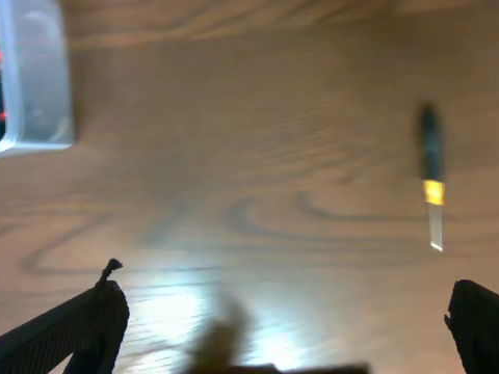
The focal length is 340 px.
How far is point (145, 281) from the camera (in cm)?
37.3
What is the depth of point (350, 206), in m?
0.37
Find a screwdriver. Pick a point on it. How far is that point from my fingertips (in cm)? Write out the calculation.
Where the fingertips would meet: pixel (284, 309), depth ≈ 9.5 cm
Screwdriver: pixel (429, 129), depth ≈ 35.7 cm
Ahead = object depth - fingertip depth = 35.7 - 9.5 = 26.2 cm
Right of the fingertips ≈ 15.4 cm
Down from the fingertips ≈ -9.5 cm
Total distance = √(ahead² + right² + down²) = √(26.2² + 15.4² + (-9.5)²) = 31.8 cm
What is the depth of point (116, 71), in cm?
36.9
